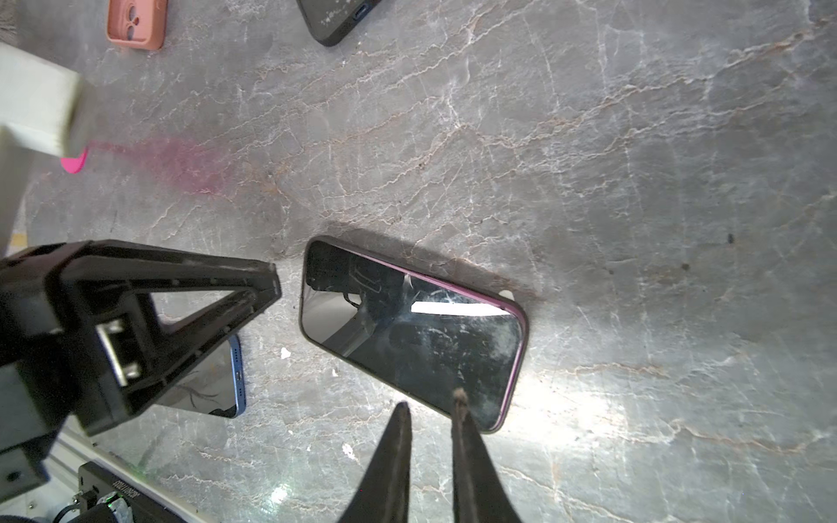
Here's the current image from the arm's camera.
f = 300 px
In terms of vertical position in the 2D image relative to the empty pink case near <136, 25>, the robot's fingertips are further down.
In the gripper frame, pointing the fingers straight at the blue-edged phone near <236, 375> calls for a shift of 6.3 inches left and 4.5 inches down.
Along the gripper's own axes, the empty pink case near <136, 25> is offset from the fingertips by 11.3 inches left, 5.6 inches up and 11.7 inches forward.
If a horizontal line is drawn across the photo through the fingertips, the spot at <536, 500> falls below it.
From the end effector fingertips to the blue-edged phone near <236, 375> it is 9.0 inches.
